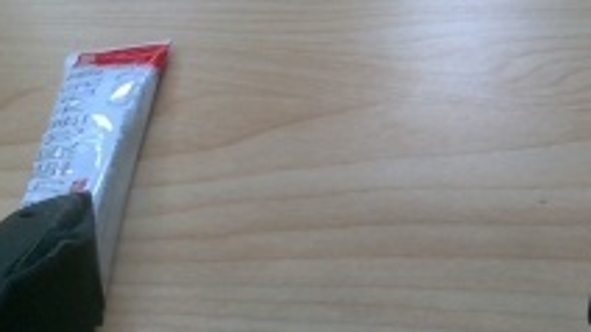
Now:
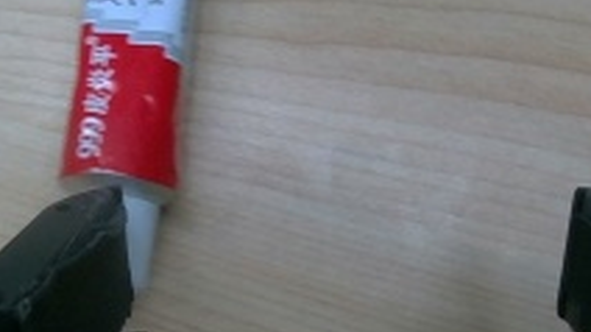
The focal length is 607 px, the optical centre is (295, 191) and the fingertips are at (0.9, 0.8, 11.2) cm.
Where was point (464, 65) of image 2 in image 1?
[352, 233]
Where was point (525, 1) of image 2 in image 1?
[399, 179]
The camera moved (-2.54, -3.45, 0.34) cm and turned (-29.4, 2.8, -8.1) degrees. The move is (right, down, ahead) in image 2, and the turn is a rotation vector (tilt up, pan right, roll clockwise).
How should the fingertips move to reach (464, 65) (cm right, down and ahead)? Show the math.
Match in image 1: (352, 233)
Lens distortion: small
Corrected for the turn = (352, 233) rotated by (29.4, -2.8, 8.1) degrees = (343, -90)
Shift in y = -90 - 65 = -155 px
Pixels from centre = -90 - 191 = -281 px
Depth = (focal length · move down - pixels from centre · move ahead) / shift = (607 · (-3.45) - (-281) · 0.34) / (-155) = (-2094.15 - (-95.54)) / (-155) = -1998.61 / (-155) = 12.9 cm
Right of the camera = (x - centre x) · depth / focal length = (464 - 295) · 12.9 / 607 = 3.6 cm
Down from the camera = (y - centre y) · depth / focal length = (65 - 191) · 12.9 / 607 = -2.7 cm
From the fingertips = (right, down, depth) - fingertips = (3.6, -2.7, 12.9) - (0.9, 0.8, 11.2) = (2.7, -3.5, 1.7) cm
Would closing now pinch that exact spot? no
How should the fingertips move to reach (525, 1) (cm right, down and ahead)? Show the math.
Match in image 1: (399, 179)
Lens distortion: small
Corrected for the turn = (399, 179) rotated by (29.4, -2.8, 8.1) degrees = (407, -148)
Shift in y = -148 - 1 = -149 px
Pixels from centre = -148 - 191 = -339 px
Depth = (focal length · move down - pixels from centre · move ahead) / shift = (607 · (-3.45) - (-339) · 0.34) / (-149) = (-2094.15 - (-115.26)) / (-149) = -1978.89 / (-149) = 13.3 cm
Right of the camera = (x - centre x) · depth / focal length = (525 - 295) · 13.3 / 607 = 5.0 cm
Down from the camera = (y - centre y) · depth / focal length = (1 - 191) · 13.3 / 607 = -4.2 cm
From the fingertips = (right, down, depth) - fingertips = (5.0, -4.2, 13.3) - (0.9, 0.8, 11.2) = (4.1, -5.0, 2.1) cm
Would closing now pinch that exact spot? no
